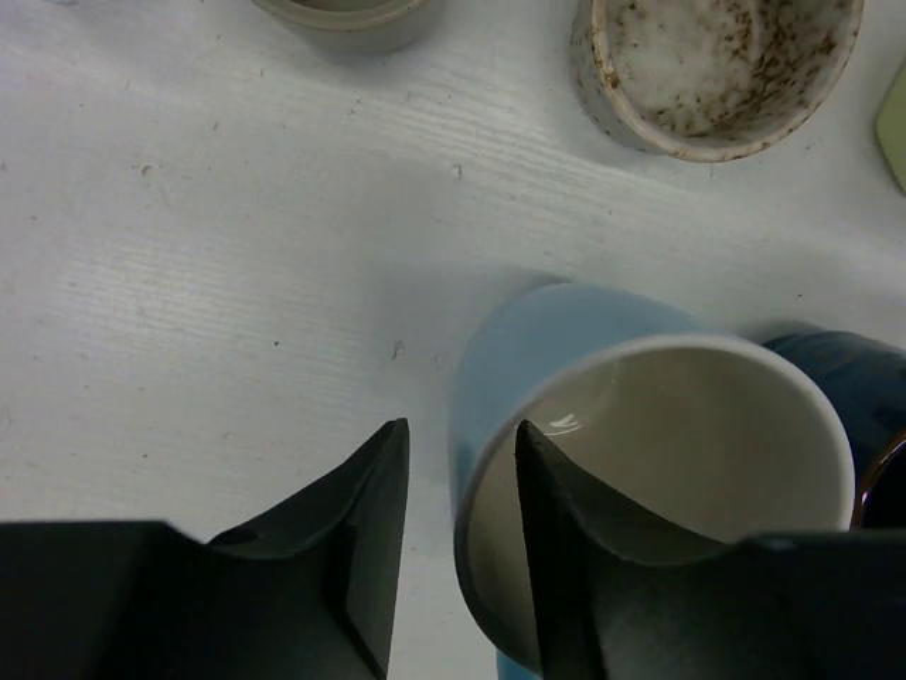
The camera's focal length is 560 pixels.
The speckled cup located at (705, 81): left or right of the hand?
Right
Along the approach vector, what's the offset from the TCP to the speckled cup located at (705, 81)? Round it. Spell it out.
Ten centimetres
